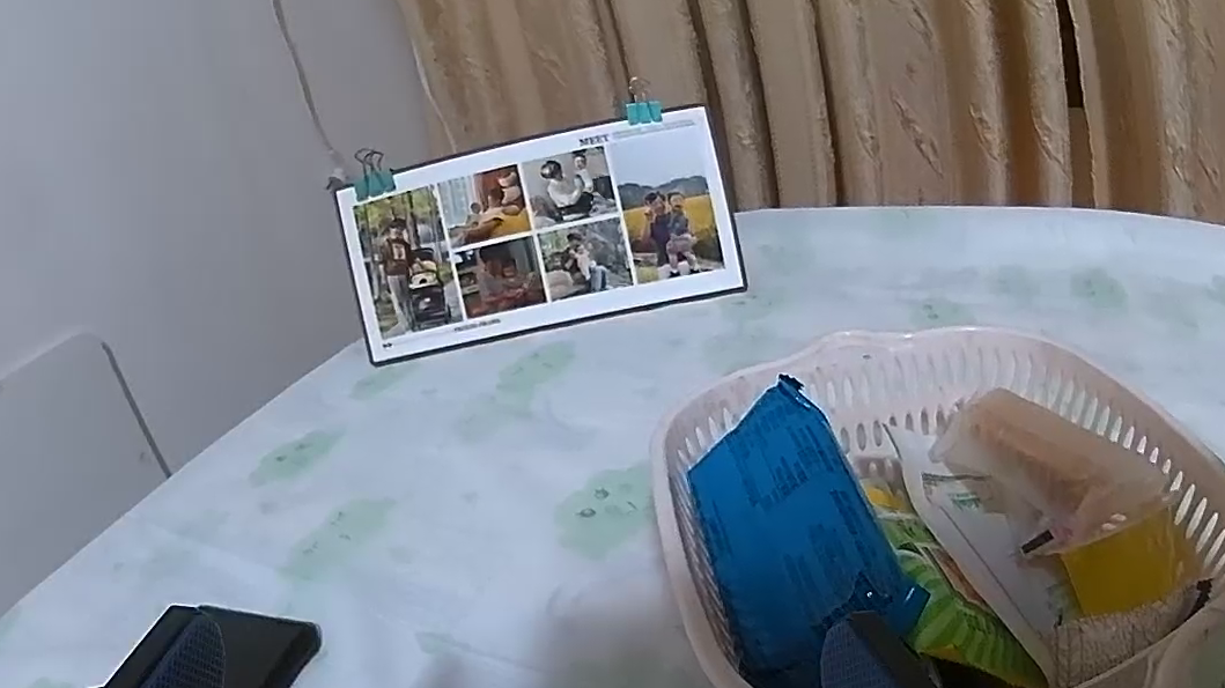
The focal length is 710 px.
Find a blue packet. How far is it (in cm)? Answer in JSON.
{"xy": [783, 534], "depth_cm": 17.7}
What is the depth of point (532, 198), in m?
0.504
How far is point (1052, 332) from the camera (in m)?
0.338
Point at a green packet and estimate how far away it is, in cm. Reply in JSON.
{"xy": [967, 615], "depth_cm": 15.0}
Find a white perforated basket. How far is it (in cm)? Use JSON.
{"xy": [1096, 381], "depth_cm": 18.2}
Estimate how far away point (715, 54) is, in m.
0.882
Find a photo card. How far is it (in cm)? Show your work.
Pixel: (541, 230)
Edge pixels: (353, 275), (722, 196)
Apparent span = √((722 - 353)² + (275 - 196)²) = 377 px
True span ≈ 28.3 cm
Depth = focal length × true span / apparent span = 710 × 28.3 / 377 = 53.3 cm
